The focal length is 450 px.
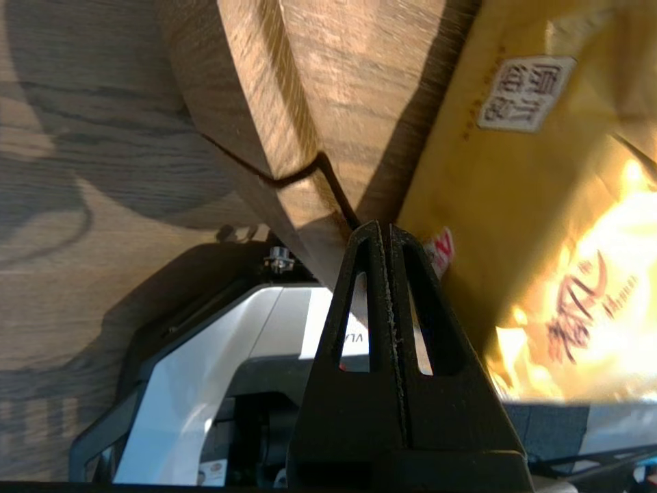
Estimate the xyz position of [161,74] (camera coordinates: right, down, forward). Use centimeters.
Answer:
(-23.5, -24.2, 64.0)

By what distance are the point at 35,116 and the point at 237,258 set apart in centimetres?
34.4

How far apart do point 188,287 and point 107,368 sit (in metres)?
0.186

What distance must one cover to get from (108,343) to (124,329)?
0.033 meters

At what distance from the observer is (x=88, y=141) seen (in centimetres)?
62.7

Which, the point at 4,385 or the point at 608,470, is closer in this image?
the point at 608,470

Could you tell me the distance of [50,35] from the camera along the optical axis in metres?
0.582

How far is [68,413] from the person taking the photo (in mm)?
743

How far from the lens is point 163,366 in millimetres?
519

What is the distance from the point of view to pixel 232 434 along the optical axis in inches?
24.22

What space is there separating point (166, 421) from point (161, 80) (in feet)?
1.503

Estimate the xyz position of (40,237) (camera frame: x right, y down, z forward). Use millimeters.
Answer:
(-410, -12, 652)

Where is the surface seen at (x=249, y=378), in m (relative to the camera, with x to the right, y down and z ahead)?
(-0.095, 0.161, 0.546)

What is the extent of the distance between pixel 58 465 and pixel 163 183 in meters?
0.516

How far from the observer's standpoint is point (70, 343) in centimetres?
71.2

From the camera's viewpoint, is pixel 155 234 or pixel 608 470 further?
pixel 155 234

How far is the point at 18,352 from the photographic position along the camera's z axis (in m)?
0.687

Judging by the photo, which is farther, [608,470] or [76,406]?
[76,406]

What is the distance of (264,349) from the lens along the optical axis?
0.540 m

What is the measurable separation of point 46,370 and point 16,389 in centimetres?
4.9

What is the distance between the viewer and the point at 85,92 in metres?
0.610
